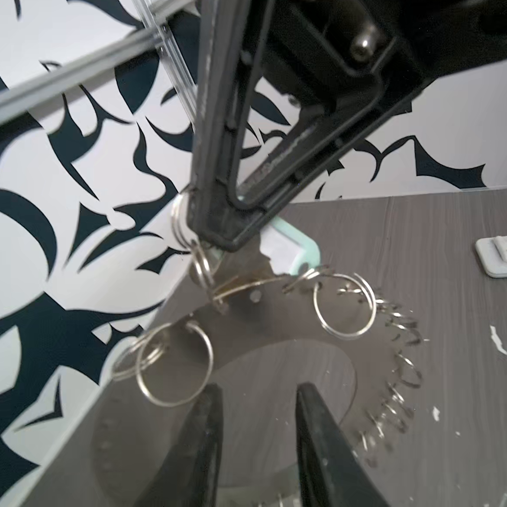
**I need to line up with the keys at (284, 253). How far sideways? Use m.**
right: 0.01

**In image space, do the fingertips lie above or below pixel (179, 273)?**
below

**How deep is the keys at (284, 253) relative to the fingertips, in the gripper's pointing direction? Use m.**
0.03

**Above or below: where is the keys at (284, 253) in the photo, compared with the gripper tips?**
above

